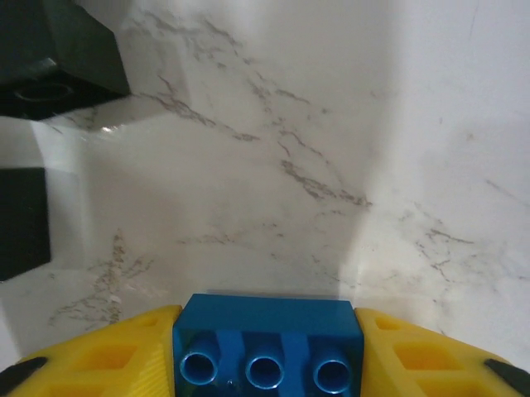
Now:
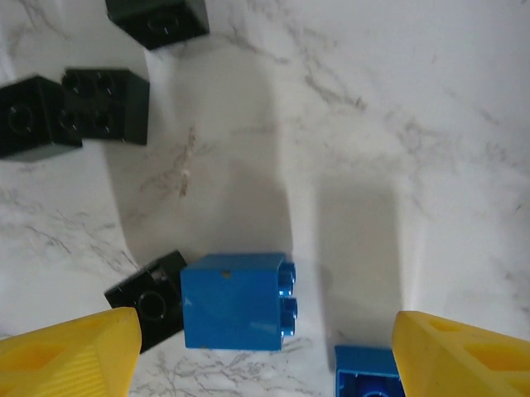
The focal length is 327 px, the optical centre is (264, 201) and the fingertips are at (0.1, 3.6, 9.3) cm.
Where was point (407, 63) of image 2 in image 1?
[431, 141]
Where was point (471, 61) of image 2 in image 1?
[522, 140]
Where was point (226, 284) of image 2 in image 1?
out of view
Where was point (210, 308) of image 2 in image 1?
out of view
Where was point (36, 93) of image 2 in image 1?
out of view
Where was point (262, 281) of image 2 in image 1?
out of view
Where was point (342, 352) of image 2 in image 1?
out of view
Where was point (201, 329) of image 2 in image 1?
out of view
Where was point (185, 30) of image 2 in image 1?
[87, 94]
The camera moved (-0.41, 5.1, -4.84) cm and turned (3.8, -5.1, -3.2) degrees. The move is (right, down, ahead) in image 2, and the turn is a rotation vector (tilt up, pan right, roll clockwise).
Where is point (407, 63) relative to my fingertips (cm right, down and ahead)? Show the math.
In image 1: (431, 141)
Lens distortion: small
Without the rotation = (431, 141) rotated by (-3.8, 5.1, 3.2) degrees = (470, 171)
Disparity in y = 171 - 63 = 108 px
Pixels from centre = 171 - 201 = -30 px
Depth = (focal length · move down - pixels from centre · move ahead) / disparity = (327 · 5.1 - (-30) · (-4.84)) / 108 = (1667.7 - 145.2) / 108 = 1522.5 / 108 = 14.1 cm
Right of the camera = (x - centre x) · depth / focal length = (407 - 264) · 14.1 / 327 = 6.2 cm
Down from the camera = (y - centre y) · depth / focal length = (63 - 201) · 14.1 / 327 = -6.0 cm
From the fingertips = (right, down, depth) - fingertips = (6.2, -6.0, 14.1) - (0.1, 3.6, 9.3) = (6.1, -9.6, 4.8) cm
Between the fingers? no
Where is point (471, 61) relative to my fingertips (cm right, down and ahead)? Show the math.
In image 1: (522, 140)
Lens distortion: small
Without the rotation = (522, 140) rotated by (-3.8, 5.1, 3.2) degrees = (573, 175)
Disparity in y = 175 - 61 = 114 px
Pixels from centre = 175 - 201 = -26 px
Depth = (focal length · move down - pixels from centre · move ahead) / disparity = (327 · 5.1 - (-26) · (-4.84)) / 114 = (1667.7 - 125.84) / 114 = 1541.86 / 114 = 13.5 cm
Right of the camera ≈ 8.7 cm
Down from the camera ≈ -5.9 cm
From the fingertips = (right, down, depth) - fingertips = (8.7, -5.9, 13.5) - (0.1, 3.6, 9.3) = (8.6, -9.5, 4.2) cm
Between the fingers? no
